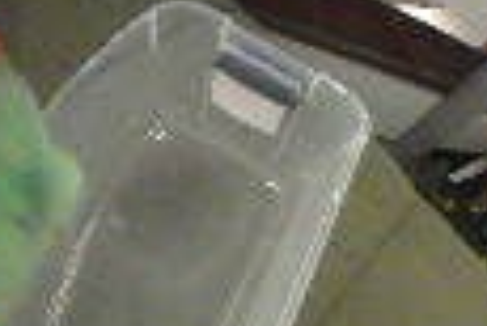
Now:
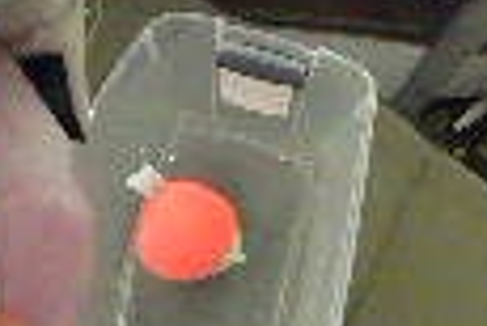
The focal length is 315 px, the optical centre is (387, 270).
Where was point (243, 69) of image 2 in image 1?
[240, 76]
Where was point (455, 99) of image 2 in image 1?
[455, 152]
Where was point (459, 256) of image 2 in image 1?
[423, 312]
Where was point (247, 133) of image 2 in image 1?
[229, 142]
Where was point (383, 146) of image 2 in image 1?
[369, 184]
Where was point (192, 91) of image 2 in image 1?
[184, 85]
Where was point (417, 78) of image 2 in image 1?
[423, 124]
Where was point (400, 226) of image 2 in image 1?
[367, 270]
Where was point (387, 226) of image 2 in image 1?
[354, 268]
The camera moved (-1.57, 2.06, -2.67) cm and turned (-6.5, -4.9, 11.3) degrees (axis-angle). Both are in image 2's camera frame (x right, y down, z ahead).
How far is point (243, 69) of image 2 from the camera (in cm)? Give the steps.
Match in image 1: (240, 76)
Lens distortion: too large to triangulate
Depth: about 34.8 cm
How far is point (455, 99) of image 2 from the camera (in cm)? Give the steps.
Match in image 1: (455, 152)
Lens distortion: too large to triangulate
Depth: about 516.5 cm
